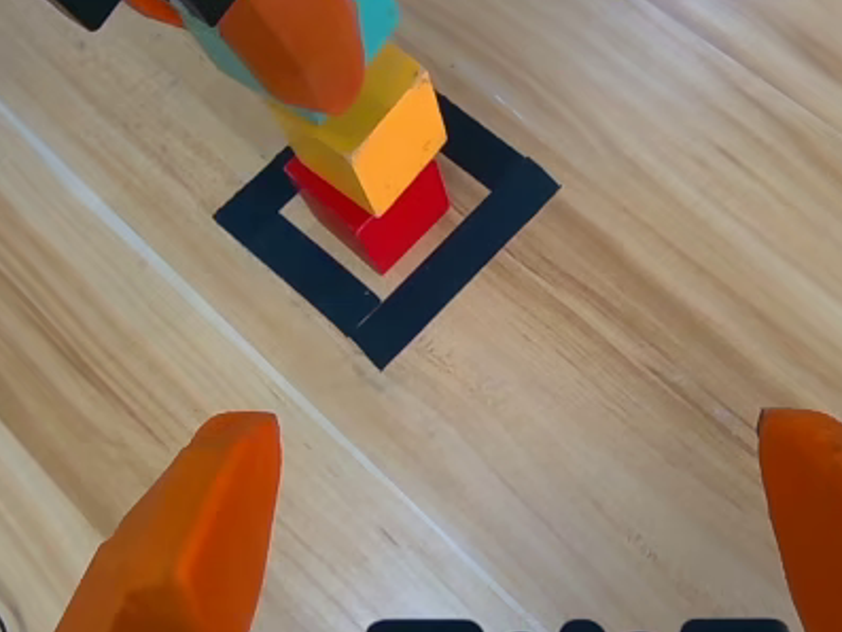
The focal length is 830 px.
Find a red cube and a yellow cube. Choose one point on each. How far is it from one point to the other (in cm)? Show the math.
Red cube: at (382, 238), depth ≈ 31.1 cm
Yellow cube: at (367, 151), depth ≈ 25.9 cm
Gap across the image ≈ 1.8 cm
Depth gap = 31.1 - 25.9 = 5.2 cm
Distance = √(gap across the image² + depth gap²) = √(1.8² + 5.2²) = 5.5 cm
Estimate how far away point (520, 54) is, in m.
0.350
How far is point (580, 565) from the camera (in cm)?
29.5
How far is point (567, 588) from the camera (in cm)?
29.4
